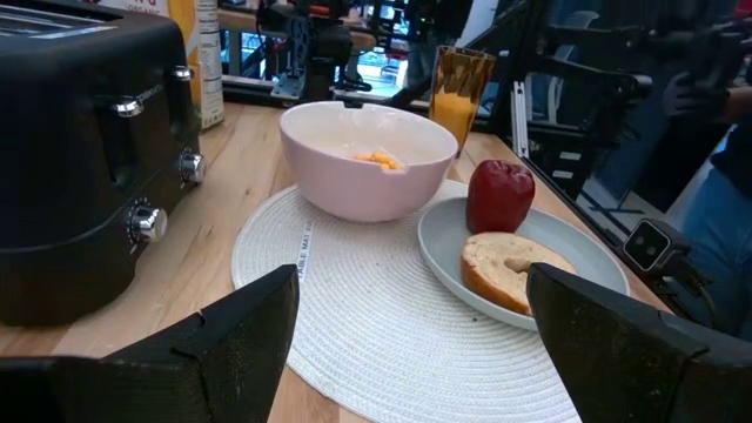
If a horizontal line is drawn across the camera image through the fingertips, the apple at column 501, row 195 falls above it.
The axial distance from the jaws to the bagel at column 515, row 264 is 22 centimetres.
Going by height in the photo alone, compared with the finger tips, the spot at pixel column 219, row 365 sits lower.
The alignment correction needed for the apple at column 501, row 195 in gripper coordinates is 11 centimetres to the right and 5 centimetres down.
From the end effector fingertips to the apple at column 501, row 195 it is 29 centimetres.
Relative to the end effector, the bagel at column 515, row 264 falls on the right.
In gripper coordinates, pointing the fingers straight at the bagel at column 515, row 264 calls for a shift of 11 centimetres to the right and 11 centimetres down.
